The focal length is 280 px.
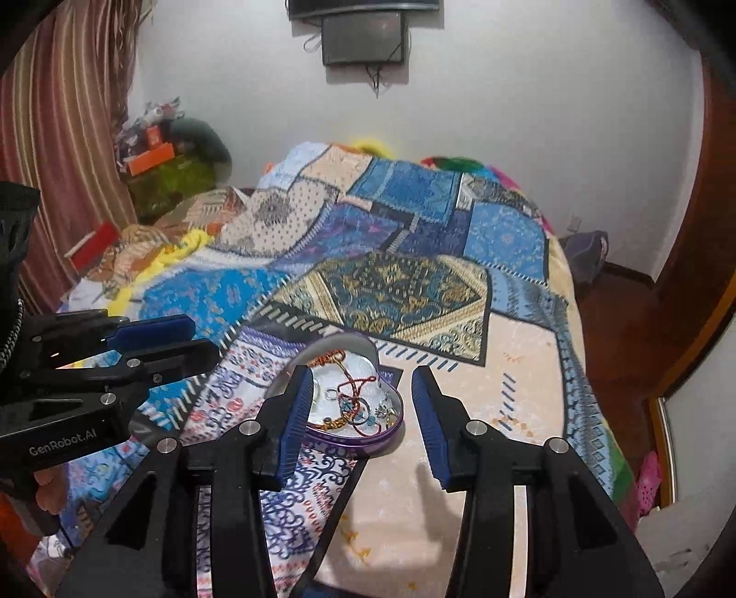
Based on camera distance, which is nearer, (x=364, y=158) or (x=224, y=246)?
(x=224, y=246)

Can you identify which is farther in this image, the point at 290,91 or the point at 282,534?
the point at 290,91

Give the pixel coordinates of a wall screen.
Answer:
[363, 38]

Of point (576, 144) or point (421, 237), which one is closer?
point (421, 237)

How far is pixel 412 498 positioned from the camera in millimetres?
159

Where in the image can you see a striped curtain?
[60, 137]

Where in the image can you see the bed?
(505, 367)

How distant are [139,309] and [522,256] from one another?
74.7 centimetres

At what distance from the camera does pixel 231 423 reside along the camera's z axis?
21.8 centimetres

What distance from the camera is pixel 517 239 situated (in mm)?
561

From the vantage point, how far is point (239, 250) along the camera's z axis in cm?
55.0

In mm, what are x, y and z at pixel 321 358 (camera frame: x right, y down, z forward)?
(-29, 43, 222)

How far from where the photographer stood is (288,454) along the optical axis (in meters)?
0.07

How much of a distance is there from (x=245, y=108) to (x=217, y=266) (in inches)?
54.01

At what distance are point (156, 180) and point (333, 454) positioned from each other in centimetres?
169.3

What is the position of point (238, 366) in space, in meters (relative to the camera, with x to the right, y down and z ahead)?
(-0.116, 0.060, 0.256)

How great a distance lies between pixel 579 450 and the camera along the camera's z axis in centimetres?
17.3

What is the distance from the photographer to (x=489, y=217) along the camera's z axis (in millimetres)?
602

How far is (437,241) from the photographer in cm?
55.7

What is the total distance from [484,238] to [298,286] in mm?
451
